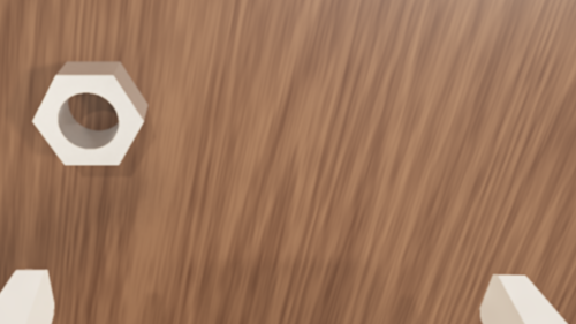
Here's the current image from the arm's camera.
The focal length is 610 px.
Which way is the nut from the fingertips, left or right, and how far?
[a] 48 millimetres right
[b] 48 millimetres left
Answer: [b]
How far is it, along the gripper's heading, from the fingertips to the nut?
[a] 238 millimetres
[b] 131 millimetres
[c] 72 millimetres
Answer: [c]
how far do the fingers have to go forward to get to the spot at pixel x=248, y=148
[a] 45 millimetres
[b] 138 millimetres
[c] 79 millimetres
[d] 242 millimetres
Answer: [c]
